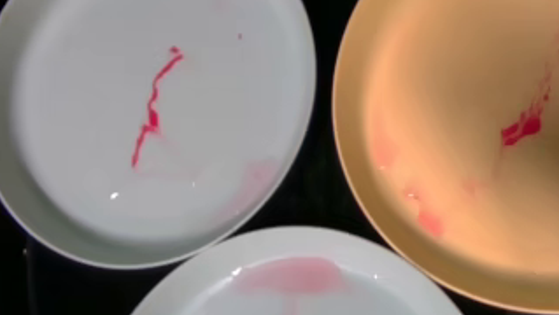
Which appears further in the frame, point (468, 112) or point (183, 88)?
point (183, 88)

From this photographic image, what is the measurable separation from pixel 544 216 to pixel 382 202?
0.221 ft

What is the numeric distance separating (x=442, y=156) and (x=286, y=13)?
0.105 metres

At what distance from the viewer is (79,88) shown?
1.048 ft

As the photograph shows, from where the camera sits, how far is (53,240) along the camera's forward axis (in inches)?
11.31

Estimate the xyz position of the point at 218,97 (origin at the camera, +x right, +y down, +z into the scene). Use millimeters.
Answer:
(-30, -30, 291)

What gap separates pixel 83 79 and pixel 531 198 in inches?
9.32

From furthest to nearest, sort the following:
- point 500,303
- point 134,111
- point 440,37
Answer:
point 134,111
point 440,37
point 500,303

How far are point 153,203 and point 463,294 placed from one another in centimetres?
15.8

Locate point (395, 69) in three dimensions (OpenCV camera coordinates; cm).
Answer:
(5.4, -4.1, 25.8)

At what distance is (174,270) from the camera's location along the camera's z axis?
0.872 feet

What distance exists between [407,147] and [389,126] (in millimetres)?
13

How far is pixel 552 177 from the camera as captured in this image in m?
0.219

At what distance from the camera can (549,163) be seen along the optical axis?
22.1 centimetres

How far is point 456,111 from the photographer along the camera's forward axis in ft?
0.797

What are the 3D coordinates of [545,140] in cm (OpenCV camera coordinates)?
(10.9, -0.7, 22.3)

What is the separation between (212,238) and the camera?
0.880 feet

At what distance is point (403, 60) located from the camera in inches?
10.13

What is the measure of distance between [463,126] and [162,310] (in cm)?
15.9

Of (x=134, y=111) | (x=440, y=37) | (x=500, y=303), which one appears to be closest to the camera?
(x=500, y=303)

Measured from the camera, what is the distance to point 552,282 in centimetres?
21.1

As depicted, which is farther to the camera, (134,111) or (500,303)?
(134,111)

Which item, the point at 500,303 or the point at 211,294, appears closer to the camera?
the point at 500,303
